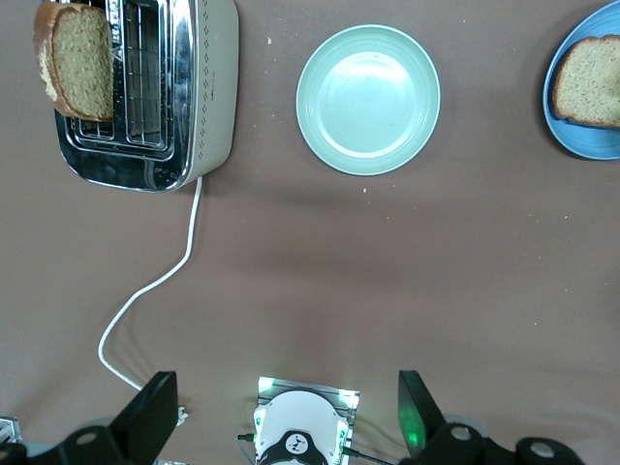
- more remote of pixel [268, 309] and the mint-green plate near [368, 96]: pixel [268, 309]
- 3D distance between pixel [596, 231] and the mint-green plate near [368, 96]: 41 cm
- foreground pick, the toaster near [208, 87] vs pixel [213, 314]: the toaster near [208, 87]
